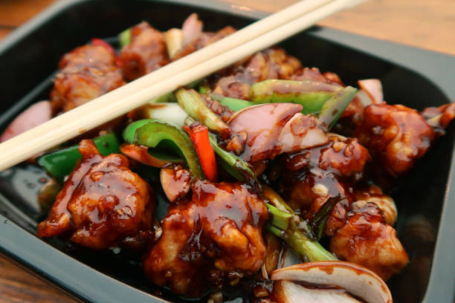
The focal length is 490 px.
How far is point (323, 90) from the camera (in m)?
0.197
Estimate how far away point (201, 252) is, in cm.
17.3
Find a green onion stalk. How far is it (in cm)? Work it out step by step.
Position in the image: (294, 229)
Edge pixels: (262, 186), (320, 260)
Span in the image = √((320 − 262)² + (260 − 186)²) = 94 px
Physical span ≈ 3.4 cm
Depth = focal length × physical span / span in the image = 490 × 3.4 / 94 = 17.7 cm
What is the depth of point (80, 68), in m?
0.229
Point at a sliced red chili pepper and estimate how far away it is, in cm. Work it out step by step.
Position in the image: (204, 149)
Edge pixels: (194, 123), (215, 180)
Span in the image = √((215 − 194)² + (180 − 123)²) = 61 px
Physical span ≈ 2.2 cm
Depth = focal length × physical span / span in the image = 490 × 2.2 / 61 = 17.7 cm
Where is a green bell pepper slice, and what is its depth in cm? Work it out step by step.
Position in the image: (294, 93)
Edge pixels: (250, 91), (342, 88)
Span in the image = √((342 − 250)² + (91 − 88)²) = 92 px
Physical span ≈ 3.7 cm
Depth = focal length × physical span / span in the image = 490 × 3.7 / 92 = 19.7 cm
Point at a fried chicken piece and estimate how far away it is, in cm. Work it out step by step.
Position in the image: (209, 238)
Edge pixels: (155, 283), (259, 198)
Span in the image = √((259 − 155)² + (283 − 198)²) = 134 px
Physical span ≈ 4.6 cm
Depth = focal length × physical span / span in the image = 490 × 4.6 / 134 = 16.8 cm
